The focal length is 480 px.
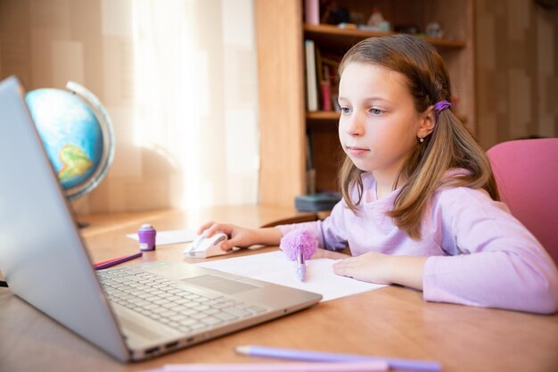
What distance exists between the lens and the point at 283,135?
6.23 feet

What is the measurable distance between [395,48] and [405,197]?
0.94 feet

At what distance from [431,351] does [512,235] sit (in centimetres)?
26

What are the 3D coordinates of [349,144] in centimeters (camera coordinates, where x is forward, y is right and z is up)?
(92, 14, 8)

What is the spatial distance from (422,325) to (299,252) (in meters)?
0.34

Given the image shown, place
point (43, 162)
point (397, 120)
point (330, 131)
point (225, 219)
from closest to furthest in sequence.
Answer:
point (43, 162), point (397, 120), point (225, 219), point (330, 131)

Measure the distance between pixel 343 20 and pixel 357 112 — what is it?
121 centimetres

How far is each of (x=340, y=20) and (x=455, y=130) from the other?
1.19 metres

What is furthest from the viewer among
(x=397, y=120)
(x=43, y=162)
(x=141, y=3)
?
(x=141, y=3)

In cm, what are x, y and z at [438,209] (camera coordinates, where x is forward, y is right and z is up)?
(84, 28, -4)

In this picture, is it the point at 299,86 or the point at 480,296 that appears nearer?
the point at 480,296

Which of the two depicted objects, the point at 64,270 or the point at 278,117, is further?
the point at 278,117

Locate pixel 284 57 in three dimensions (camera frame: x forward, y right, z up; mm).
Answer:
(1856, 22, 498)

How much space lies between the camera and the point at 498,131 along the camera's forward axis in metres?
2.76

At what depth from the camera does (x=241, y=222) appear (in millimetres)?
1448

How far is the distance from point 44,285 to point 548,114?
3205 mm

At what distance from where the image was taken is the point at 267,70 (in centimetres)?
199

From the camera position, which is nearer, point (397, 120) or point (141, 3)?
point (397, 120)

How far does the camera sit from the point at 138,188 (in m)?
1.90

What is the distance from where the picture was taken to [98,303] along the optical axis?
0.42 meters

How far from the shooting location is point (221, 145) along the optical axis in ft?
6.69

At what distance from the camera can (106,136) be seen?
172 cm

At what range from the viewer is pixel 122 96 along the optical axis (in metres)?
1.86
